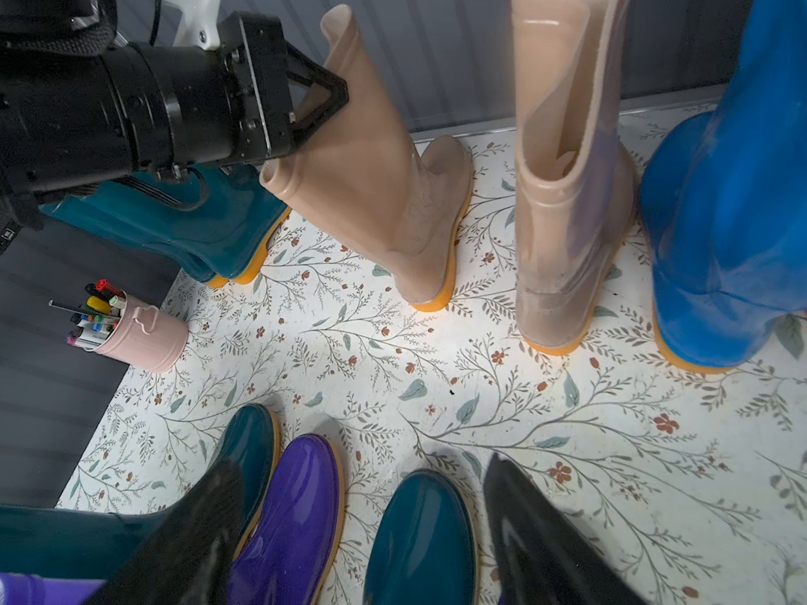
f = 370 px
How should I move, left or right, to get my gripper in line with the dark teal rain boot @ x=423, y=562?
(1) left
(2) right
2

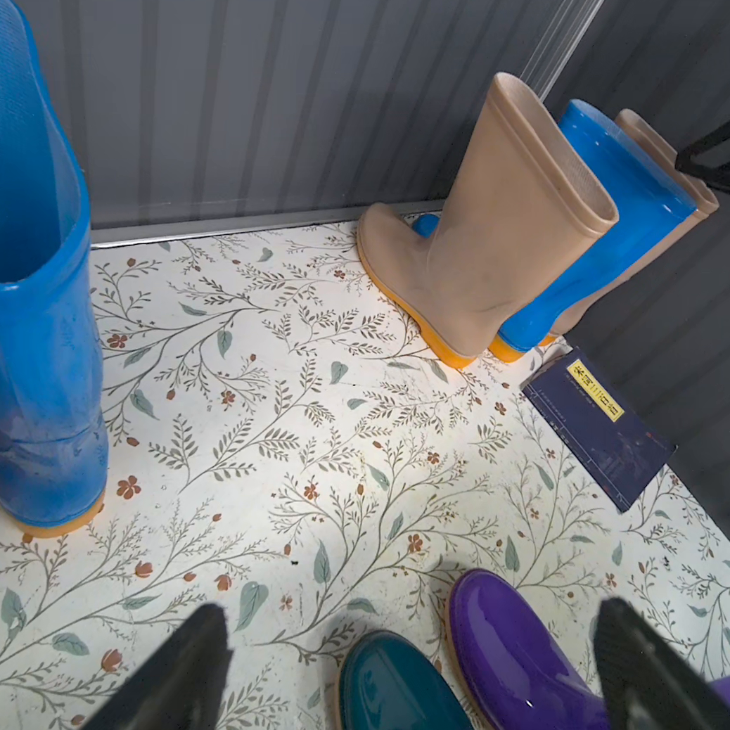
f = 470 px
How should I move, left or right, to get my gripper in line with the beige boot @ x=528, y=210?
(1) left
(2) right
2

